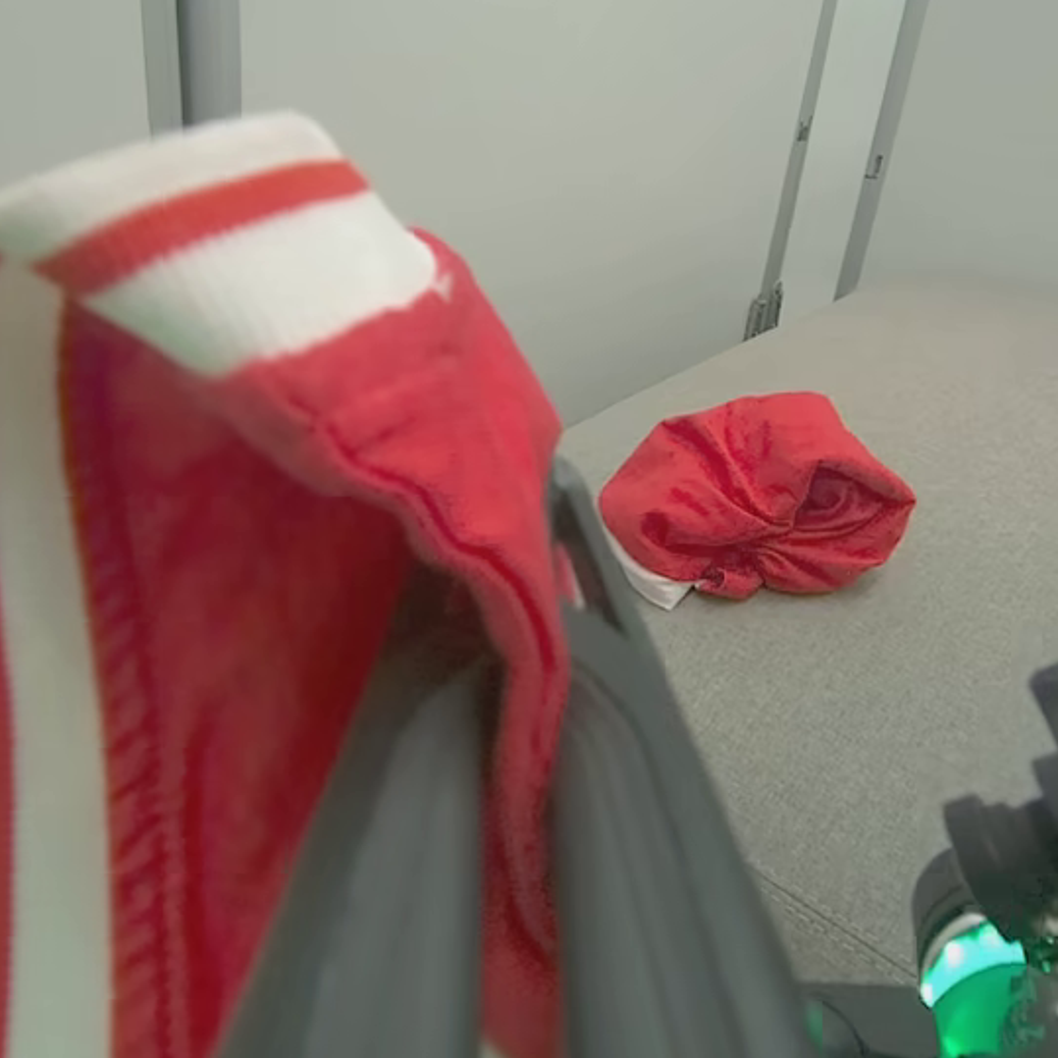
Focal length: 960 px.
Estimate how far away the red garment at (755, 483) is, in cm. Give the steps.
Real size ≈ 10.5 cm
Edge pixels: (749, 397), (763, 583)
Size in pixels = √((763 − 749)² + (583 − 397)²) = 187 px
Distance from the camera = focal length × real size ÷ size in pixels = 960 × 10.5 ÷ 187 = 53.9 cm
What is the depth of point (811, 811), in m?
0.423
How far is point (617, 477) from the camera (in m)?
0.567
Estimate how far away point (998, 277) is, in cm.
139.3
